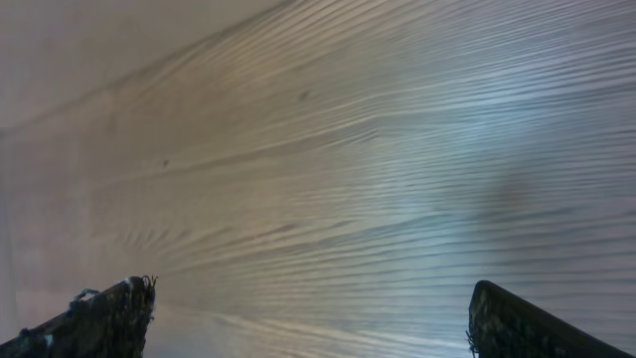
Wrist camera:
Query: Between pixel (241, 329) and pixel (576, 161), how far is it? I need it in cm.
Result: 41.2 cm.
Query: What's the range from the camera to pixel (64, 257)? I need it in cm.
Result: 66.9 cm.
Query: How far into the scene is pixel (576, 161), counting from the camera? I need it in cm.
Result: 24.9 cm.
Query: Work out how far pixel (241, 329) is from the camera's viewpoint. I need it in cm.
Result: 43.0 cm.
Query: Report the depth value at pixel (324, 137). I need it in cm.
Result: 35.6 cm.
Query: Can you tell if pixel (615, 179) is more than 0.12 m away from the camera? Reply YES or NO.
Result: YES.
